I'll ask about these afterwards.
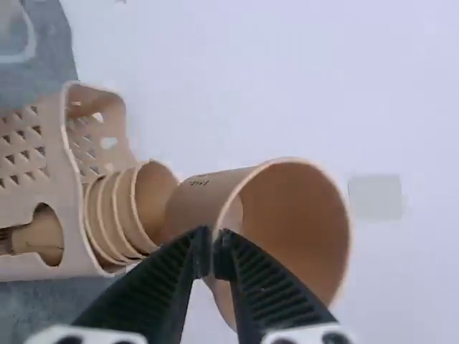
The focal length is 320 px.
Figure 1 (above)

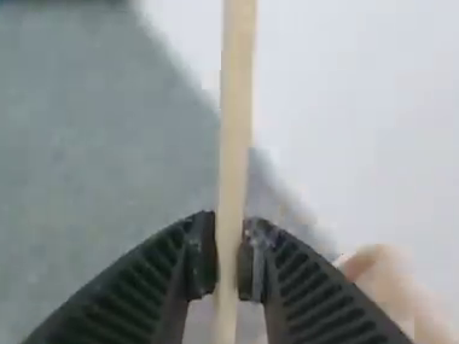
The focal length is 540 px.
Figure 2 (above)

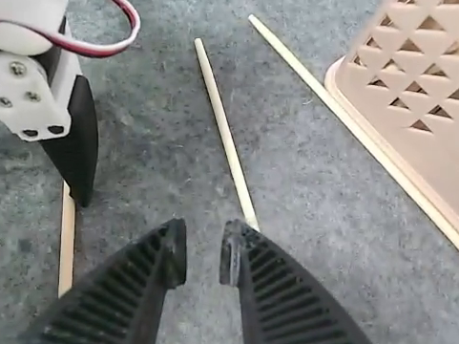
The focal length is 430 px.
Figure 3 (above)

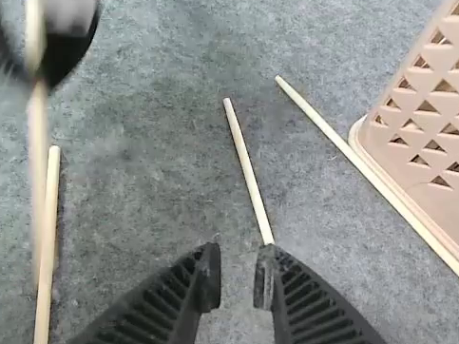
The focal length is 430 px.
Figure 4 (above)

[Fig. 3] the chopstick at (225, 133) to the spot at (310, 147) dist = 0.050 meters
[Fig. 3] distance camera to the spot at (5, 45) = 0.130 meters
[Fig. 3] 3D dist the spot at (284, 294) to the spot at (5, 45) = 0.109 meters
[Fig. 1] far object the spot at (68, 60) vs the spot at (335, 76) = the spot at (68, 60)
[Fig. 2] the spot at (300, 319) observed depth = 0.097 meters
